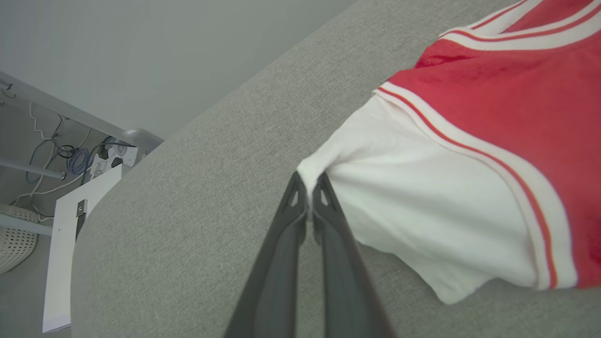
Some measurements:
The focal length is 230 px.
- Let me know the depth of the spot at pixel column 262, row 156. Answer in m. No need to be exact. Number only.
= 0.20
- What's the camera depth reading for the spot at pixel column 417, row 240? Answer in m. No need to be exact. Number only.
= 0.11
- Which is nearer in depth, the spot at pixel column 342, row 241 or the spot at pixel column 55, row 100?
= spot at pixel column 342, row 241
- need distance the spot at pixel column 57, row 26 to the spot at pixel column 417, row 240
Answer in m. No need to be exact. Number only.
= 0.48
- how much behind the spot at pixel column 211, row 280 is the spot at pixel column 57, row 26
Answer in m. No need to be exact. Number only.
= 0.12
- What is the Euclidean distance between the spot at pixel column 211, row 280 and the spot at pixel column 262, row 156? Answer in m. No need to be exact. Number only.
= 0.11
- What depth would a depth sensor at the camera report for the spot at pixel column 338, row 231? Answer in m. No need to be exact. Number only.
= 0.07
- Please give distance of the spot at pixel column 55, row 100 from the spot at pixel column 338, row 231. Answer in m. No need to be exact. Number only.
= 0.53
